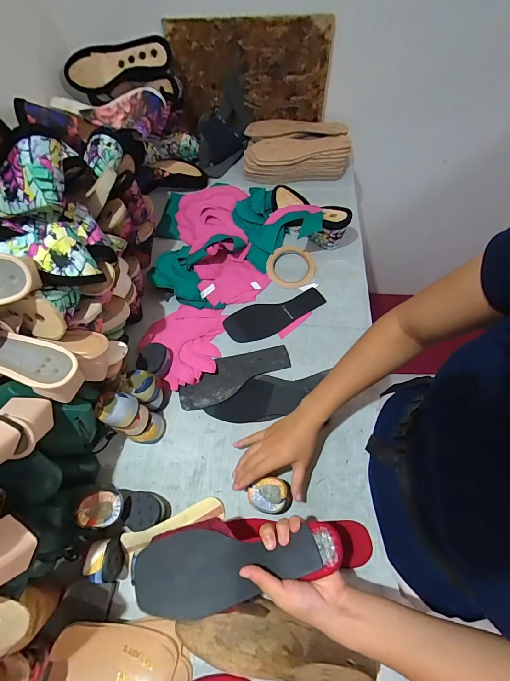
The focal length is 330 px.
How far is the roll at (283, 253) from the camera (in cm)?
70.0
